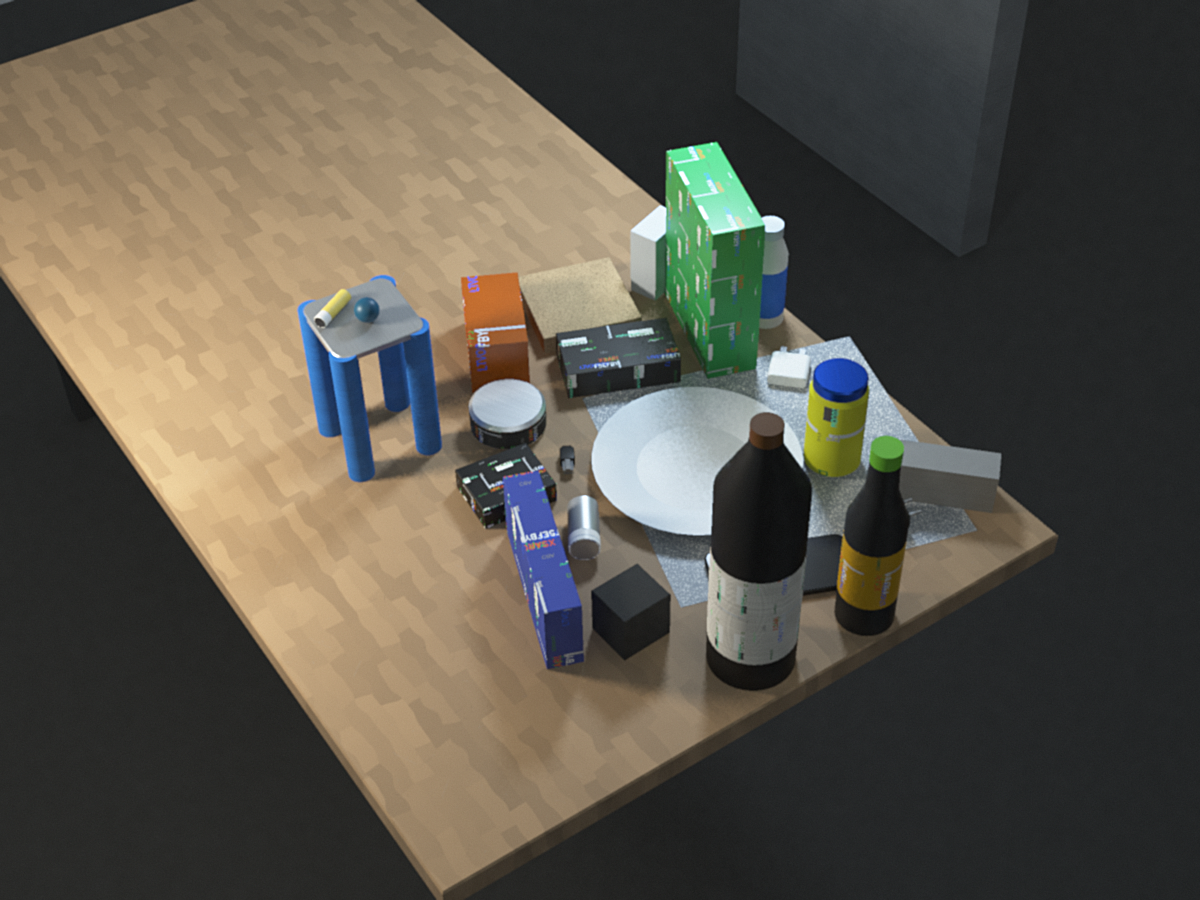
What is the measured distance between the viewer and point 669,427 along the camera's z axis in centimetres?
192.7

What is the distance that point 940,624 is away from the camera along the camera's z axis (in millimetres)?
2863

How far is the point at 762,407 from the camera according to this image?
192.9 cm

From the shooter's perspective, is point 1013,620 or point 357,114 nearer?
point 357,114

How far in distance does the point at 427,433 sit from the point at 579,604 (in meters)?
0.338

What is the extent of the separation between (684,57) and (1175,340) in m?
1.383

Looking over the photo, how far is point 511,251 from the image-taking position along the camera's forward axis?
2.167 meters

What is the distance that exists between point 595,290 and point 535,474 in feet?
1.241

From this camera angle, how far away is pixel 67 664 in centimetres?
283.0

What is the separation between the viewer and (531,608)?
1728 millimetres

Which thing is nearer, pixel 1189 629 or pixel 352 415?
pixel 352 415

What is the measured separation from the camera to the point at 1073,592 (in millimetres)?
2908

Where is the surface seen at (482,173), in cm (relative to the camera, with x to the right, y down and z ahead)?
(-15.4, -36.3, 228.7)

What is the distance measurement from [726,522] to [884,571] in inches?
8.16

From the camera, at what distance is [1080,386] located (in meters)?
3.272

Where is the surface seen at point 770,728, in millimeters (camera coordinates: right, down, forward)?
(266, 435, 2718)

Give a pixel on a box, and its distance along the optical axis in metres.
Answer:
[649,255], 2.051 metres

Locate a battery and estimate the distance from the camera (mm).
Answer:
(332,308), 1799 mm

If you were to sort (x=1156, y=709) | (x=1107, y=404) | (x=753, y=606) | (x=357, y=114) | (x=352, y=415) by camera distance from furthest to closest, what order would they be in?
(x=1107, y=404) → (x=1156, y=709) → (x=357, y=114) → (x=352, y=415) → (x=753, y=606)
